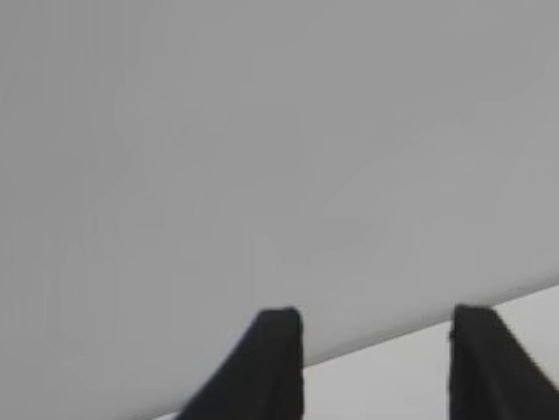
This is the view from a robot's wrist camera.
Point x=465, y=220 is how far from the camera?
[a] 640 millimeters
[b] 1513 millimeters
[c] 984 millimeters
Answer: [a] 640 millimeters
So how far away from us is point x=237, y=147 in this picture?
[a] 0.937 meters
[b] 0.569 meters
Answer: [b] 0.569 meters
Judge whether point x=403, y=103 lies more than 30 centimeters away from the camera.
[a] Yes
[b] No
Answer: [a] Yes
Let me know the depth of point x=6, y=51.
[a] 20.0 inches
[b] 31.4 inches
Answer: [a] 20.0 inches
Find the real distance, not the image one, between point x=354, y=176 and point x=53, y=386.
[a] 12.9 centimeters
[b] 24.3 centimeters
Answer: [b] 24.3 centimeters
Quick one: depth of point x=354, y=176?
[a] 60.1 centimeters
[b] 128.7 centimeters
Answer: [a] 60.1 centimeters
